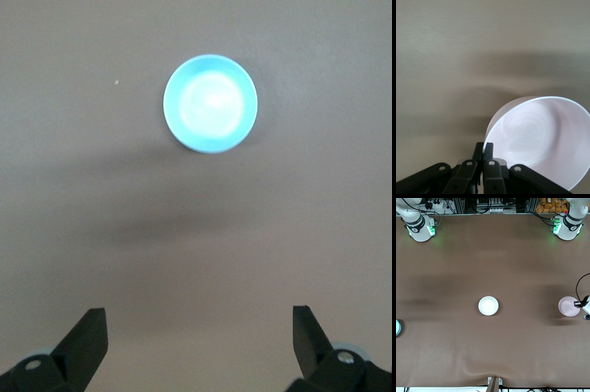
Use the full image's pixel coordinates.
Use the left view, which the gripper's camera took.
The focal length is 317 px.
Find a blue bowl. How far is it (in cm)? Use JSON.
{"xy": [209, 103], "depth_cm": 44.4}
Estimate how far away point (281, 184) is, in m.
0.471
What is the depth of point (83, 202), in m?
0.478
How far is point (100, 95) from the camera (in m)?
0.442
